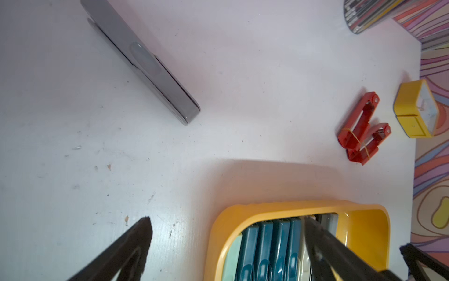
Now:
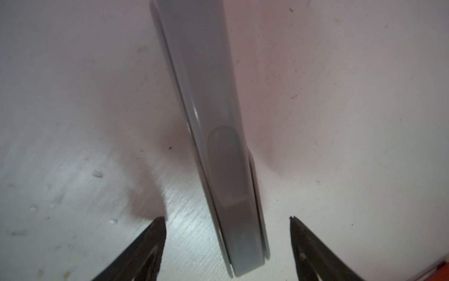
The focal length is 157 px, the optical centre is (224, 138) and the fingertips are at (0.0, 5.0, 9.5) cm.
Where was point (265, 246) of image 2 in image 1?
[195, 103]
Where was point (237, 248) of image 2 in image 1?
[180, 103]
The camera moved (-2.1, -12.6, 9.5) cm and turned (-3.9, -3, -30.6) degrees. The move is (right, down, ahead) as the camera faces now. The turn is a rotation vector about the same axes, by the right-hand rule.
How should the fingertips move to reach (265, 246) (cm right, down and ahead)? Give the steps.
Match in image 1: (195, 103)
Lens distortion: small
Without the rotation = (195, 103) rotated by (3.9, 3, 30.6) degrees = (227, 84)
Parallax in y = 84 - 246 = -162 px
Pixels from centre = 84 - 138 = -54 px
Depth = (focal length * move down - pixels from centre * move ahead) / parallax = (157 * (-12.6) - (-54) * 9.5) / (-162) = (-1978.2 - (-513)) / (-162) = -1465.2 / (-162) = 9.0 cm
Right of the camera ~ 2.3 cm
Down from the camera ~ 5.8 cm
From the fingertips = (right, down, depth) - fingertips = (2.3, 5.8, 9.0) - (0.0, 5.0, 9.5) = (2.3, 0.8, -0.5) cm
Would closing now pinch that exact spot? maybe
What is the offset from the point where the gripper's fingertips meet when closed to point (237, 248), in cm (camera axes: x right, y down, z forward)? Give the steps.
Match in image 1: (180, 103)
Lens distortion: small
Without the rotation = (180, 103) rotated by (3.9, 3, 30.6) degrees = (214, 77)
Parallax in y = 77 - 248 = -171 px
Pixels from centre = 77 - 138 = -61 px
Depth = (focal length * move down - pixels from centre * move ahead) / parallax = (157 * (-12.6) - (-61) * 9.5) / (-171) = (-1978.2 - (-579.5)) / (-171) = -1398.7 / (-171) = 8.2 cm
Right of the camera ~ 0.6 cm
Down from the camera ~ 5.4 cm
From the fingertips = (right, down, depth) - fingertips = (0.6, 5.4, 8.2) - (0.0, 5.0, 9.5) = (0.6, 0.4, -1.3) cm
Would closing now pinch that exact spot? yes
